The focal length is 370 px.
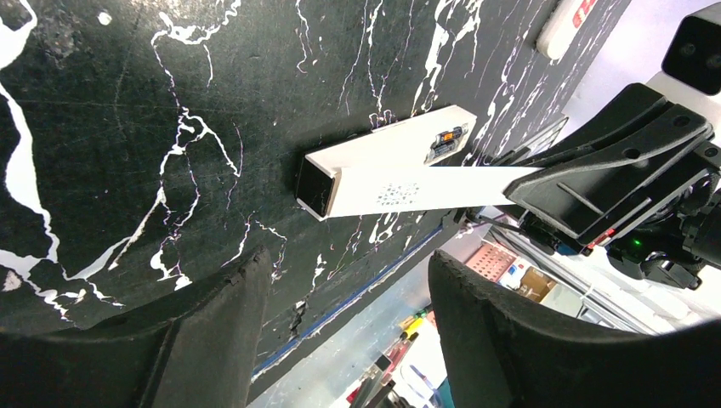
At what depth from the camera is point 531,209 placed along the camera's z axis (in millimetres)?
238

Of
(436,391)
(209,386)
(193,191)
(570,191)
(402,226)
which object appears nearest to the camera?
(209,386)

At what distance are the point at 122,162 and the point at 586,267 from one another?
884mm

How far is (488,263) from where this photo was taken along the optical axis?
2.966ft

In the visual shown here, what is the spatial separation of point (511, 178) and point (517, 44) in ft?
0.487

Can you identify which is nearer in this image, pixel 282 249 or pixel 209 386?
pixel 209 386

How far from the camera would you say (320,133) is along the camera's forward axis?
0.588 feet

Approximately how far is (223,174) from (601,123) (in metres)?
0.241

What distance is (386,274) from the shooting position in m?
0.415

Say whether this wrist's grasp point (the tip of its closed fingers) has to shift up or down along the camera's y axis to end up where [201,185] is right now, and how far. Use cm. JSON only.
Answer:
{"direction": "up", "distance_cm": 2.6}

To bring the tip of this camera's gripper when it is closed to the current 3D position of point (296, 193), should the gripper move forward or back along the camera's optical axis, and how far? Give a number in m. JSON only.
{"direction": "forward", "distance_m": 0.042}

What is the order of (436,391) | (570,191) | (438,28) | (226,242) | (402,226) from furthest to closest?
1. (436,391)
2. (402,226)
3. (570,191)
4. (438,28)
5. (226,242)

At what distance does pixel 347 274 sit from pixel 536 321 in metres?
0.261

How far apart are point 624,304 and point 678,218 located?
0.561m

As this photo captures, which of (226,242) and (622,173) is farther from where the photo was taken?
(622,173)

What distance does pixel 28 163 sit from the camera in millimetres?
95

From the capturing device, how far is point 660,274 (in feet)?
1.138

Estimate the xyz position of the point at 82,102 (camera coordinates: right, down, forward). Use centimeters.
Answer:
(-7.2, -2.8, 9.6)

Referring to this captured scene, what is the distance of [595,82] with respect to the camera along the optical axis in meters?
0.662

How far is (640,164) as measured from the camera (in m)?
0.232

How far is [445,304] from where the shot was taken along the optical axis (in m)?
0.117

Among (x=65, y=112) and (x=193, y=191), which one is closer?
(x=65, y=112)

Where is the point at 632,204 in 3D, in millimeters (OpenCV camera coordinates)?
(183, -2, 239)

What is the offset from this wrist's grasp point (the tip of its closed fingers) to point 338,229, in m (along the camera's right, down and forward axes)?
(-0.008, -0.003, 0.109)

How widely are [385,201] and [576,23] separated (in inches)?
11.36

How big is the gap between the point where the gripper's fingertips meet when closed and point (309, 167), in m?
0.048

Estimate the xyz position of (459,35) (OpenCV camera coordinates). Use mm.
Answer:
(64, -105, 223)
